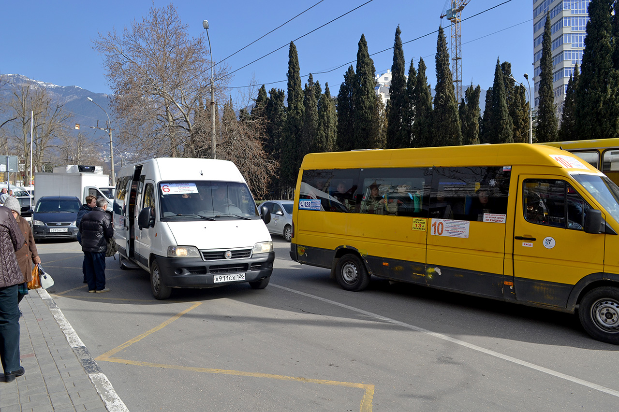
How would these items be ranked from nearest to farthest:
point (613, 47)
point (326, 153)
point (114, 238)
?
point (326, 153) < point (114, 238) < point (613, 47)

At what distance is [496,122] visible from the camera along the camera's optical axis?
37.5 metres

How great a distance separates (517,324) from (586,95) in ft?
79.2

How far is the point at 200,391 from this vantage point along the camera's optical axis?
4238 mm

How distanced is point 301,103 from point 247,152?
1579cm

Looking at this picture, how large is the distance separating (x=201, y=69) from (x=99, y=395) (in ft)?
87.8

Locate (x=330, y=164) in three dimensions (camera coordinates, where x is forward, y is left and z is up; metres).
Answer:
(9.43, -0.44, 0.86)

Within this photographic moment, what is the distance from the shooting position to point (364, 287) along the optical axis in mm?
8672

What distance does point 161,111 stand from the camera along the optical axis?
28.3 metres

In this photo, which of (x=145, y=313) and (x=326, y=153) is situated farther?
(x=326, y=153)

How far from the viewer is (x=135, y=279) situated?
10070mm

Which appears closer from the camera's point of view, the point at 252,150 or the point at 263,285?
the point at 263,285

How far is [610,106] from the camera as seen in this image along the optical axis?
984 inches

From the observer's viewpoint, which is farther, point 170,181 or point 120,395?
point 170,181

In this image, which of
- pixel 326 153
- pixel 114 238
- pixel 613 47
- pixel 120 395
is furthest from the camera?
pixel 613 47

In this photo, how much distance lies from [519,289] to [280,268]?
628cm

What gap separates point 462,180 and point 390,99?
32.7 meters

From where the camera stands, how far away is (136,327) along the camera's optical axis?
6359mm

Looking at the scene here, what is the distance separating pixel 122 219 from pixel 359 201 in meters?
5.89

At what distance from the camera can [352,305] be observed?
7637 millimetres

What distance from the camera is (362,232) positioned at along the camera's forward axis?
28.1ft

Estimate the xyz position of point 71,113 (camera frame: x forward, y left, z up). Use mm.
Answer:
(59844, 31579, 12336)

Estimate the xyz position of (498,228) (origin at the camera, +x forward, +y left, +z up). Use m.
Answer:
(6.73, -2.83, -0.33)
